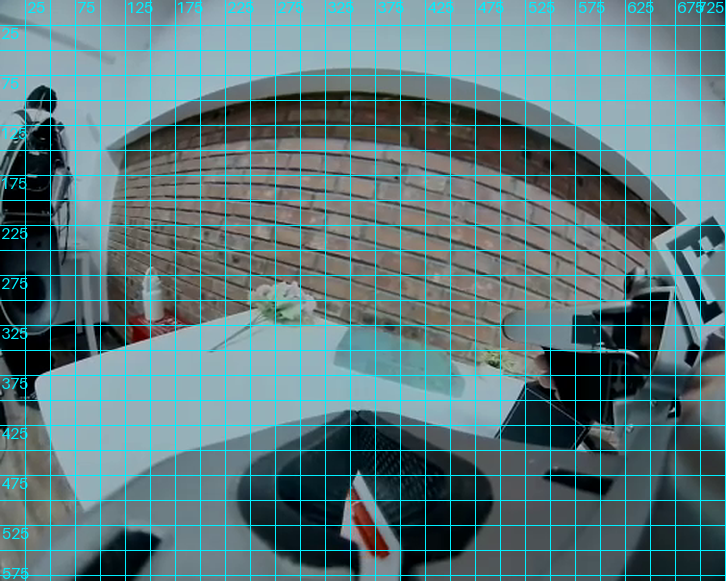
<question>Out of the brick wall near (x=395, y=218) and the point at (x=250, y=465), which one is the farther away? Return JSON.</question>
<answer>{"estimate": "brick wall near (x=395, y=218)"}</answer>
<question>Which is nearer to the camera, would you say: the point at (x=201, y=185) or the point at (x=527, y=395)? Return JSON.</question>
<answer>{"estimate": "point at (x=527, y=395)"}</answer>
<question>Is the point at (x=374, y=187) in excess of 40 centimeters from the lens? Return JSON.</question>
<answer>{"estimate": true}</answer>
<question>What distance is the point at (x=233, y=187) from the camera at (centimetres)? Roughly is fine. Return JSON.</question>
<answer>{"estimate_cm": 65}</answer>
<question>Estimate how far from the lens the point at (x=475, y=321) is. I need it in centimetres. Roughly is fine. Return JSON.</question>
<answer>{"estimate_cm": 53}</answer>
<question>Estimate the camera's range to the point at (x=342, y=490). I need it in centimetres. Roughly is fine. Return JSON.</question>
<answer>{"estimate_cm": 8}</answer>
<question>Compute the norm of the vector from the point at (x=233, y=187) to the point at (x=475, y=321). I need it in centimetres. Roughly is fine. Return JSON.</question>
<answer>{"estimate_cm": 90}</answer>
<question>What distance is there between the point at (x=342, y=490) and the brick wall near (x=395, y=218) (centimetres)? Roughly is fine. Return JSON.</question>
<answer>{"estimate_cm": 57}</answer>
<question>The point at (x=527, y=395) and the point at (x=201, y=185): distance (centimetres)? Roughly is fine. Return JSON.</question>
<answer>{"estimate_cm": 112}</answer>
